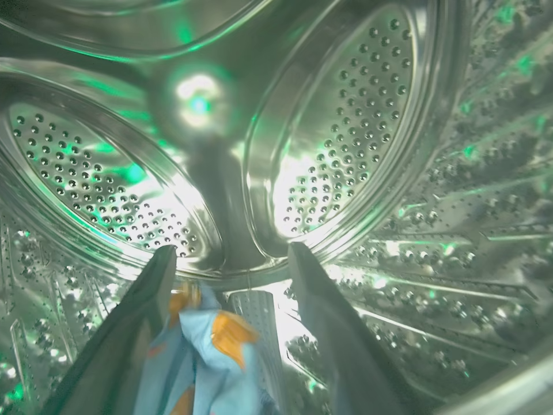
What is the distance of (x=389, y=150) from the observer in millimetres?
323

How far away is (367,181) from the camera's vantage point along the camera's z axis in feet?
1.132

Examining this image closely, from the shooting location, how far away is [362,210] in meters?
0.360

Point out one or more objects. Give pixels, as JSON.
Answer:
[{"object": "steel drum", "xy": [102, 173]}]

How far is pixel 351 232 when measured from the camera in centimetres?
37.0
